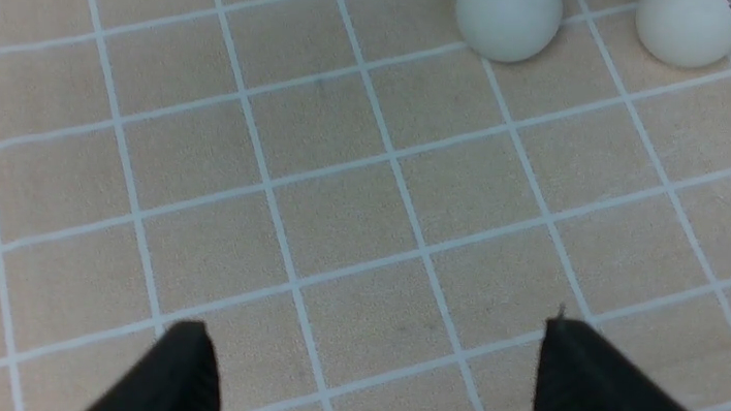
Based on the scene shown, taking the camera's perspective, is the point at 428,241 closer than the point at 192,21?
Yes

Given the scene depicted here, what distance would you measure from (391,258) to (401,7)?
0.348ft

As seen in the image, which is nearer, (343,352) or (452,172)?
(343,352)

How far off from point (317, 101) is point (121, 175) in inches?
3.02

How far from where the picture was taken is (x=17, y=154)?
0.335 m

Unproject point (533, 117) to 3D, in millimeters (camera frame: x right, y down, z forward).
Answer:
(64, -34, 353)

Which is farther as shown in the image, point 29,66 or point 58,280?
point 29,66

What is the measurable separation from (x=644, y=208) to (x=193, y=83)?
0.570 feet

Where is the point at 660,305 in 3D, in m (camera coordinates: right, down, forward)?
(0.102, 0.034, 0.328)

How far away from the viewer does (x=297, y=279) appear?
0.323m

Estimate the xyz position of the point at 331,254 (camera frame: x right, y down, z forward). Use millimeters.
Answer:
(-12, 17, 327)

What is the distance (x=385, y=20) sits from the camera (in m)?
0.367

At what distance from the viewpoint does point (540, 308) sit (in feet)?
1.066

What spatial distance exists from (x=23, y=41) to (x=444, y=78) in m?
0.161

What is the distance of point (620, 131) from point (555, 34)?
48 mm

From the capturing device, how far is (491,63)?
36.2cm

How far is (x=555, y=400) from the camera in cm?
10.8

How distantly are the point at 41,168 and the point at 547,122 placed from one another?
7.36 inches

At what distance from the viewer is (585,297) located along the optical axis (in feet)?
1.074

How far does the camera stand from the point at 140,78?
0.350 meters

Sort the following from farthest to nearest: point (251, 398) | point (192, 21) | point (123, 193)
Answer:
point (192, 21) > point (123, 193) > point (251, 398)

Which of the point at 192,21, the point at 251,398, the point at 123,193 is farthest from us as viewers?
the point at 192,21

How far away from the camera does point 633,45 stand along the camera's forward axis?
36.9cm
